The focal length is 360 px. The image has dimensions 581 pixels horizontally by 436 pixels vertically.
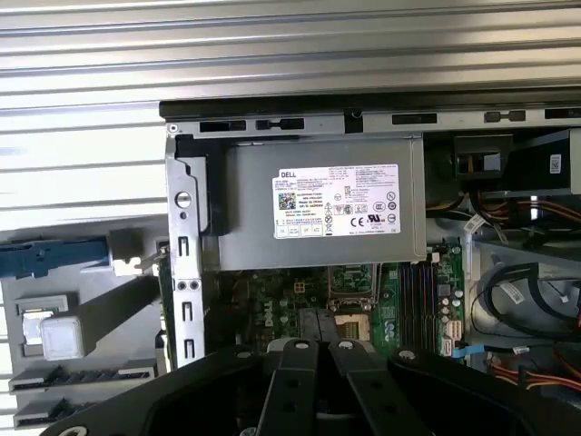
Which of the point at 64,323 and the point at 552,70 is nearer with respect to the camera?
the point at 64,323

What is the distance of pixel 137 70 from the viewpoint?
36.8 cm

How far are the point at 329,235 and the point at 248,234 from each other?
5.0cm

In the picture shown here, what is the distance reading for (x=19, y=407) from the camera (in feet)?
1.233

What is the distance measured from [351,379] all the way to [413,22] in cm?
38.3

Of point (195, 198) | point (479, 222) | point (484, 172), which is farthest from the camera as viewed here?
point (479, 222)

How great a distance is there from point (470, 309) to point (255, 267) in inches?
10.83

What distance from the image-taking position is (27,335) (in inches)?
14.23

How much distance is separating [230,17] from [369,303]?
0.326 meters

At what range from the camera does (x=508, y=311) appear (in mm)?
387

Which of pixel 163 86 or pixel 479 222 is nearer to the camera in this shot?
pixel 479 222

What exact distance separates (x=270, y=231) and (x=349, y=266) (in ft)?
0.546

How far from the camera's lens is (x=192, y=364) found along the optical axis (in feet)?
0.341

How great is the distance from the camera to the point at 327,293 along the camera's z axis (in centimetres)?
36.6

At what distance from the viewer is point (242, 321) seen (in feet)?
0.822

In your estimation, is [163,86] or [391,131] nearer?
[391,131]

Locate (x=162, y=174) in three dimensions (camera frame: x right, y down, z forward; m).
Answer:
(-0.134, -0.049, 0.373)

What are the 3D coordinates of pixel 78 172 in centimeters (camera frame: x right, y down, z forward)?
(-22.3, -5.3, 37.3)

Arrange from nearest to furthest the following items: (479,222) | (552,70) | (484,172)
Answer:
(484,172) < (479,222) < (552,70)

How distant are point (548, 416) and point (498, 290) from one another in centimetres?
34.9

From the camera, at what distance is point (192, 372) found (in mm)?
99

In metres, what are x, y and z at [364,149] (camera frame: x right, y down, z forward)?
(0.045, -0.045, 0.220)

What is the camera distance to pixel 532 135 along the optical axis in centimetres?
25.3
